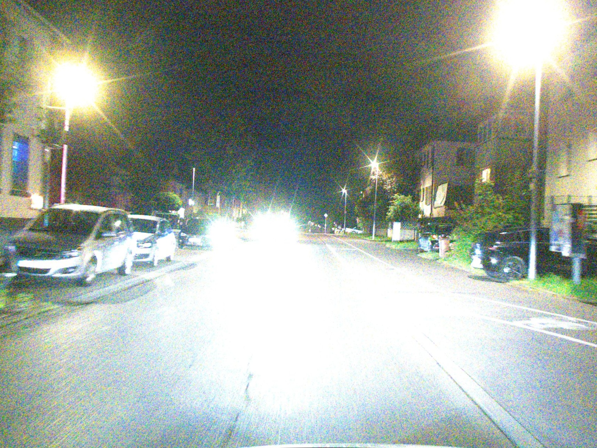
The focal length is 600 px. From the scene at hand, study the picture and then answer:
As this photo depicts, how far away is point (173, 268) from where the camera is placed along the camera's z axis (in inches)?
722

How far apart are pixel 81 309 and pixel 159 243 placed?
28.0 feet

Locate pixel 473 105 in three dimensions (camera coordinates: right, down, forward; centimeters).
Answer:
(1480, -960, 5034)

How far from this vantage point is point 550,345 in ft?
23.9

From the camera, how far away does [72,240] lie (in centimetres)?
1266

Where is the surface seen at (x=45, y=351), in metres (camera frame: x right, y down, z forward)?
(-2.84, 1.37, 6.94)

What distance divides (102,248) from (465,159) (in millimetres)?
38100

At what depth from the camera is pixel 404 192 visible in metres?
52.5

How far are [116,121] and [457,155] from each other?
25.4 m

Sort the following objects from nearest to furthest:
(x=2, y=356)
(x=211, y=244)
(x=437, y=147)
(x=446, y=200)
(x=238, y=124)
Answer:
(x=2, y=356) → (x=211, y=244) → (x=238, y=124) → (x=446, y=200) → (x=437, y=147)

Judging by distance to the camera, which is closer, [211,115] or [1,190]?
[1,190]

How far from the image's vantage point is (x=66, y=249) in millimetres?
12452

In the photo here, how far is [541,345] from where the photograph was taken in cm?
729

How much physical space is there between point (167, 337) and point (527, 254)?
11441 mm

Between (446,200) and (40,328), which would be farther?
(446,200)

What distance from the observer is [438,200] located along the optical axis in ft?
150

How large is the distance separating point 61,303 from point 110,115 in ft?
93.8

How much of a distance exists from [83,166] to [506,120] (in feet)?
83.9

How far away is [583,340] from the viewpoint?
7696 millimetres

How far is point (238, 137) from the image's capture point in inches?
1579

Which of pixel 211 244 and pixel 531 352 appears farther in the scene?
pixel 211 244

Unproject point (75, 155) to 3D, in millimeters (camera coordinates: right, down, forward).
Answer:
(-13554, -3995, 37279)

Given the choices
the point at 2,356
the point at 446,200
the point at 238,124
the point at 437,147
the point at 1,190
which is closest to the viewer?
the point at 2,356
